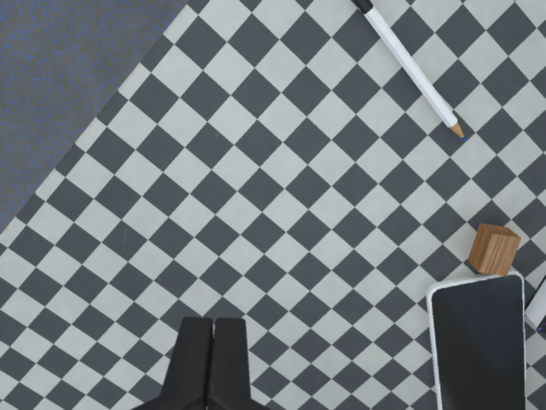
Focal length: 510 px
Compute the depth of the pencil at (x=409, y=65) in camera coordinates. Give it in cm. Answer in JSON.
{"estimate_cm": 34.2}

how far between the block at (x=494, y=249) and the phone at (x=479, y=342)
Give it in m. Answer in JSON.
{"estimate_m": 0.092}

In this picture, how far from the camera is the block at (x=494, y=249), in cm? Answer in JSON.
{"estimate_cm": 37.9}

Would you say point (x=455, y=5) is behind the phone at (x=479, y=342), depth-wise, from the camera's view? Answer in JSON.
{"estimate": false}

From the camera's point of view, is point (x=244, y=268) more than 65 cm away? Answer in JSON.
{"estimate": false}

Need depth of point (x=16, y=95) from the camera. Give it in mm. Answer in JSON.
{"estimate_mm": 1062}

